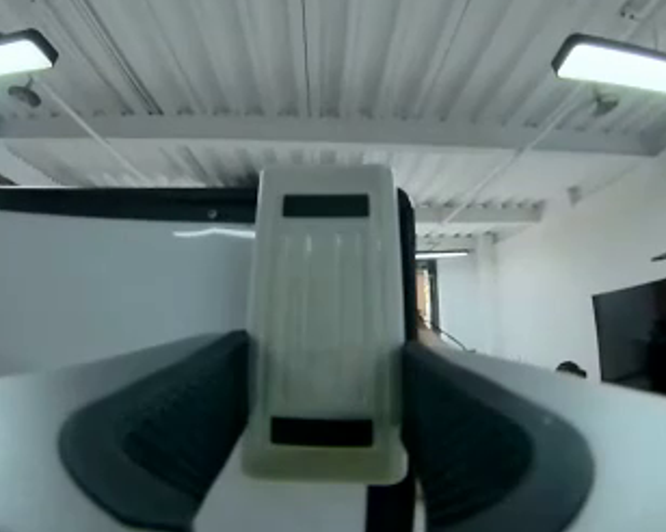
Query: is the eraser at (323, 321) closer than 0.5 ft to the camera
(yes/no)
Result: yes
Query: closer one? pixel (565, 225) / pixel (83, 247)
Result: pixel (83, 247)
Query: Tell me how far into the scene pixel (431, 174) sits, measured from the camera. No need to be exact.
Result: 10 ft
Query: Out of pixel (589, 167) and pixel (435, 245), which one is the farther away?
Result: pixel (435, 245)
